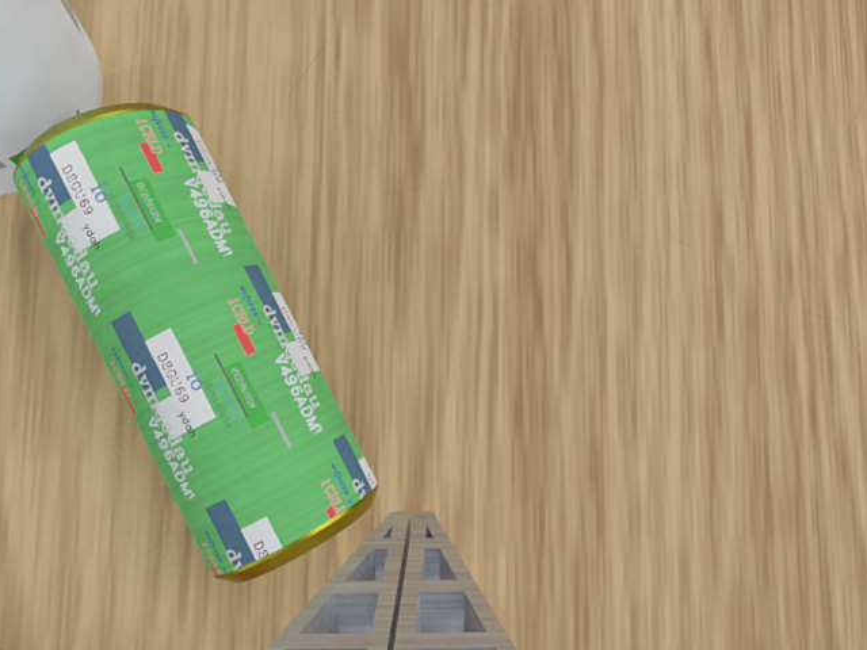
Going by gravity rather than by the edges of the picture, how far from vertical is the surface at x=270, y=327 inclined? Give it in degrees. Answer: 42
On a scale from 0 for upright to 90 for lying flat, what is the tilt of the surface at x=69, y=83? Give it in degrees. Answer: 2
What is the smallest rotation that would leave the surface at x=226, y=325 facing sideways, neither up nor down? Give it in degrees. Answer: 69
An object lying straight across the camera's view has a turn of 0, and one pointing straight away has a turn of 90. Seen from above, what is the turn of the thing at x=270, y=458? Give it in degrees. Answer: 63
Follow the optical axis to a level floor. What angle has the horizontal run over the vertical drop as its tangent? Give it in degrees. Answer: 10
